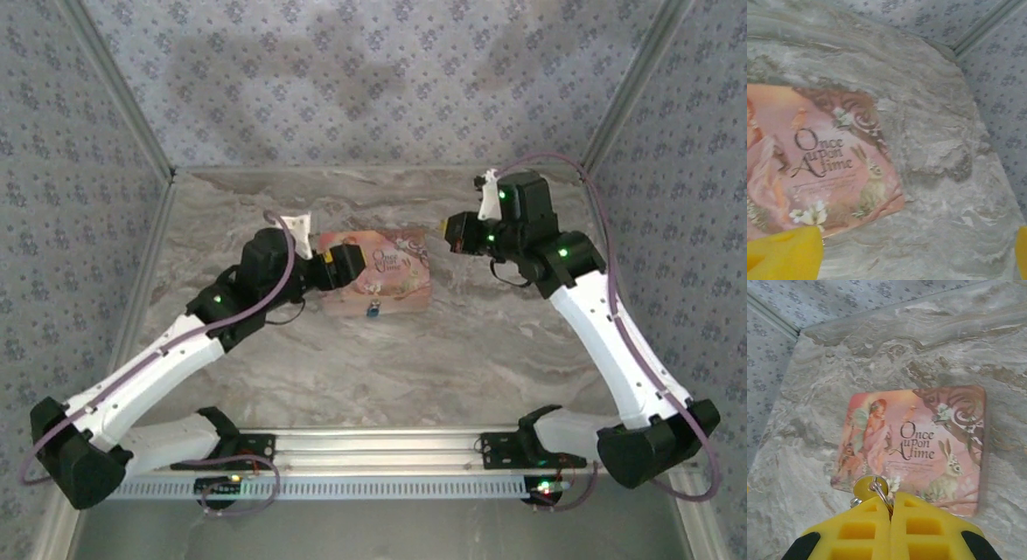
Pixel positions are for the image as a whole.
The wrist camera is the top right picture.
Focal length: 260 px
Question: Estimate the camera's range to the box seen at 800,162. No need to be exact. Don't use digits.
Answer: Eleven inches.

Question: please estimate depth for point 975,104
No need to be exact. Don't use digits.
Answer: Thirty inches.

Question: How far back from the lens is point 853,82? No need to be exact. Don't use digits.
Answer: Twenty inches.

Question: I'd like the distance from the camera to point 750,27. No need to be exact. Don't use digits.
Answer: Seventeen inches.

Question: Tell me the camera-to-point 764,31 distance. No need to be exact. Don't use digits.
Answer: Seventeen inches.

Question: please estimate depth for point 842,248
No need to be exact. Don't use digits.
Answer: Fourteen inches.

